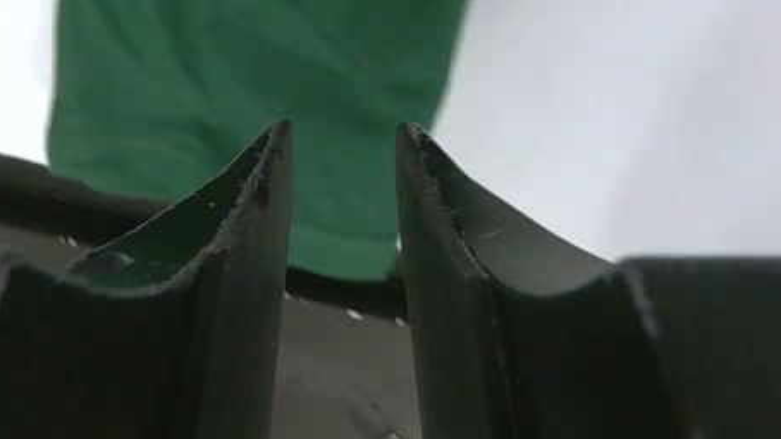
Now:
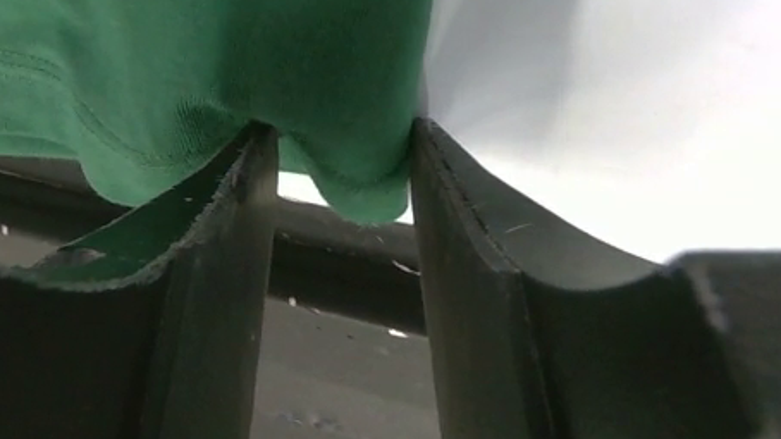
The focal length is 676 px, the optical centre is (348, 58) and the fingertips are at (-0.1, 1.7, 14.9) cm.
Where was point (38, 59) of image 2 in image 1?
[174, 138]
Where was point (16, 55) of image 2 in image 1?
[157, 135]
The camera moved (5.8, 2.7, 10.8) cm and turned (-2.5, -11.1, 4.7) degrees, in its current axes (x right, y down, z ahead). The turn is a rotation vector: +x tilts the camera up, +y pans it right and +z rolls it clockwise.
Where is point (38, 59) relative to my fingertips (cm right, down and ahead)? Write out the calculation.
Match in image 1: (174, 138)
Lens distortion: small
Corrected for the turn = (174, 138) rotated by (2.5, 11.1, -4.7) degrees = (315, 115)
Disparity in x = 315 - 38 = 277 px
Pixels from centre = 315 - 348 = -33 px
Depth = (focal length * move right - pixels from centre * move ahead) / disparity = (676 * 5.8 - (-33) * 10.8) / 277 = (3920.8 - (-356.4)) / 277 = 4277.2 / 277 = 15.4 cm
Right of the camera = (x - centre x) * depth / focal length = (38 - 348) * 15.4 / 676 = -7.1 cm
Down from the camera = (y - centre y) * depth / focal length = (59 - 58) * 15.4 / 676 = 0.0 cm
From the fingertips = (right, down, depth) - fingertips = (-7.1, 0.0, 15.4) - (-0.1, 1.7, 14.9) = (-7.0, -1.7, 0.5) cm
Is that point where the fingertips would close? no
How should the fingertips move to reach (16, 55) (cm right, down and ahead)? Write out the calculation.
Match in image 1: (157, 135)
Lens distortion: small
Corrected for the turn = (157, 135) rotated by (2.5, 11.1, -4.7) degrees = (298, 113)
Disparity in x = 298 - 16 = 282 px
Pixels from centre = 298 - 348 = -50 px
Depth = (focal length * move right - pixels from centre * move ahead) / disparity = (676 * 5.8 - (-50) * 10.8) / 282 = (3920.8 - (-540)) / 282 = 4460.8 / 282 = 15.8 cm
Right of the camera = (x - centre x) * depth / focal length = (16 - 348) * 15.8 / 676 = -7.8 cm
Down from the camera = (y - centre y) * depth / focal length = (55 - 58) * 15.8 / 676 = -0.1 cm
From the fingertips = (right, down, depth) - fingertips = (-7.8, -0.1, 15.8) - (-0.1, 1.7, 14.9) = (-7.7, -1.8, 0.9) cm
Is that point where the fingertips would close? no
